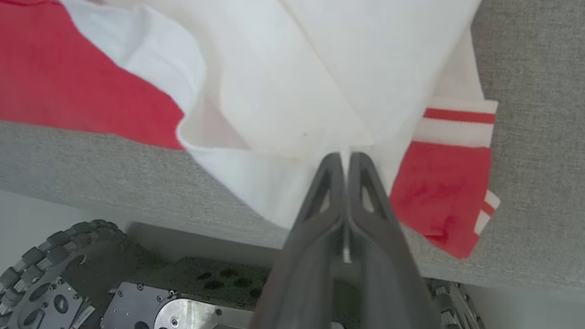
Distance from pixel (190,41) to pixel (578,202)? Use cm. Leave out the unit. 15.4
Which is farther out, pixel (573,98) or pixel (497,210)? pixel (497,210)
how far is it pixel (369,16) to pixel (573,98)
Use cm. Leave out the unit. 8.1
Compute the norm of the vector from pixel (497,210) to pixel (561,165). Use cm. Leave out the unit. 3.0
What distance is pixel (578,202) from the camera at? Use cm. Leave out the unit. 12.9
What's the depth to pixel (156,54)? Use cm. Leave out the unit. 13.8
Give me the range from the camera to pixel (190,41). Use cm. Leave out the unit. 13.4
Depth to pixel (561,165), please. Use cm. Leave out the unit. 12.8
